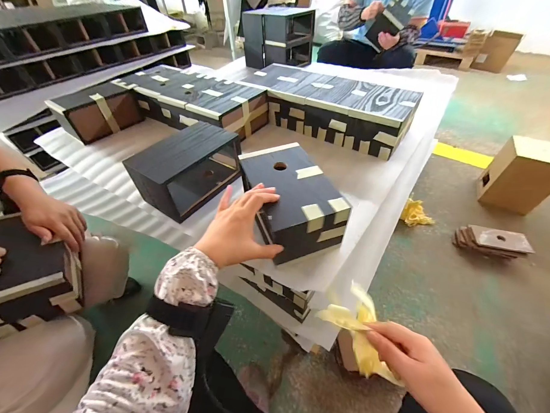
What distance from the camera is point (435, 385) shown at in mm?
261

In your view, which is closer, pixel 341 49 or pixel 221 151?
pixel 221 151

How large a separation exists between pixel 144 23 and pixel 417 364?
74.09 inches

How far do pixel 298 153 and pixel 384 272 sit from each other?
0.747m

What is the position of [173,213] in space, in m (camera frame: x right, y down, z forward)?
(-0.213, 0.015, 0.503)

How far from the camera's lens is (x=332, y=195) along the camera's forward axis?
39.8 cm

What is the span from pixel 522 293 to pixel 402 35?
54.65 inches

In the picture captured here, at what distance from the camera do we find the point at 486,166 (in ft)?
4.264

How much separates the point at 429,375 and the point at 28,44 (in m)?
1.745

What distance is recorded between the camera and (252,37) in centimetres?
116.0

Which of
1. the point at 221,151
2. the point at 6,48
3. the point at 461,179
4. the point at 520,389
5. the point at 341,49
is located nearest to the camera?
the point at 221,151

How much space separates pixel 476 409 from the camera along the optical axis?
247mm

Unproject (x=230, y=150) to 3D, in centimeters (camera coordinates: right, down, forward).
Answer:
(-10.7, -13.5, 57.3)

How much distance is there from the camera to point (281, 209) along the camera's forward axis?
1.243ft

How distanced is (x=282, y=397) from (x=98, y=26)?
1817mm

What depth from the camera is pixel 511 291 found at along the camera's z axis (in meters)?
0.901

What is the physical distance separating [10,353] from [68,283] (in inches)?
5.60

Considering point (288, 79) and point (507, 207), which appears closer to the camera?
point (288, 79)

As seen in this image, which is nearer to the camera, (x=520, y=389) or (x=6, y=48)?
(x=520, y=389)

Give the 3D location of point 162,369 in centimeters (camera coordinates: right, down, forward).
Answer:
(-12.2, 17.6, 25.8)

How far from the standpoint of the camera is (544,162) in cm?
99.5

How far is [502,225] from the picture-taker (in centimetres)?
117.5

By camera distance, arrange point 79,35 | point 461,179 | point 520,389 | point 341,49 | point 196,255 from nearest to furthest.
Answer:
point 196,255
point 520,389
point 79,35
point 461,179
point 341,49
